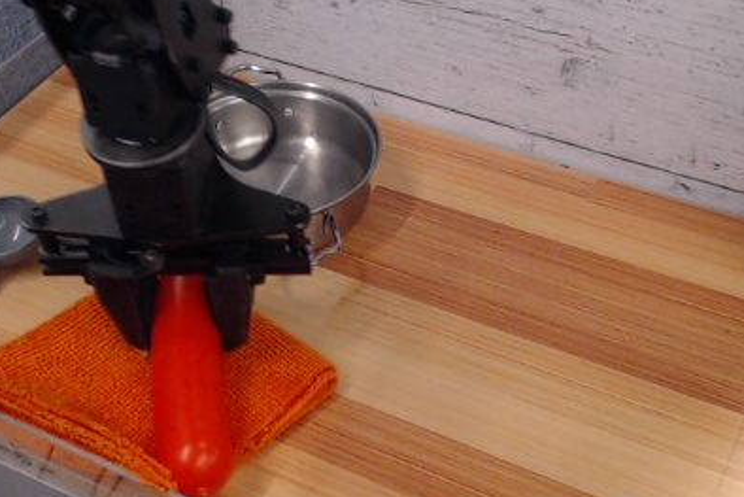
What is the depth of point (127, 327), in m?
0.437
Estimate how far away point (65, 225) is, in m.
0.409
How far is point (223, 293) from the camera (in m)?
0.418
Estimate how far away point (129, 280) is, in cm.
42.0
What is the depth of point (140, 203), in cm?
39.0
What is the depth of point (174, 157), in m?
0.368
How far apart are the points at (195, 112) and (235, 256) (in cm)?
6.0
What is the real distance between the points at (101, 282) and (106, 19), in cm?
10.2
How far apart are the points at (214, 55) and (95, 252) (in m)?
0.093
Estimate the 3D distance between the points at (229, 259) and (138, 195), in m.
0.044
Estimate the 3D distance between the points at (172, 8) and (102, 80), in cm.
3.7
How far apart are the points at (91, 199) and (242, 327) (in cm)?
7.3
